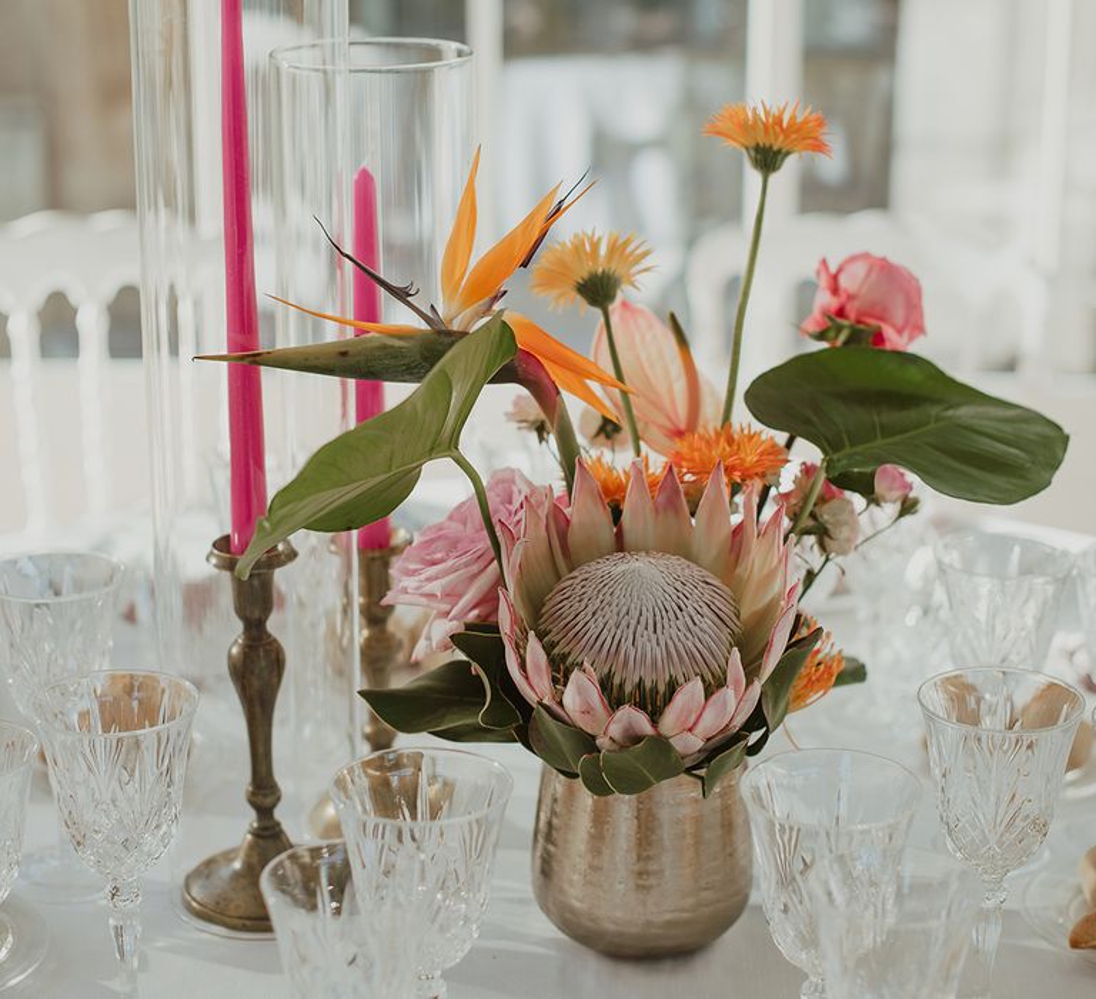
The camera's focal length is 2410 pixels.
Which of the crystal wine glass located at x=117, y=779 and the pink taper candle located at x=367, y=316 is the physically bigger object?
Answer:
the pink taper candle
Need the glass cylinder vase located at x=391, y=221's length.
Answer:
1.4 ft
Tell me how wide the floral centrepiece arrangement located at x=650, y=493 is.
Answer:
1.4 ft
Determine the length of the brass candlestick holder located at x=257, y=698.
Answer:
0.7 ft
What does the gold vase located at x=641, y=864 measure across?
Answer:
0.4 ft
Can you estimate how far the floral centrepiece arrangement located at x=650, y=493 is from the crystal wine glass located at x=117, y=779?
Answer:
1.0 ft
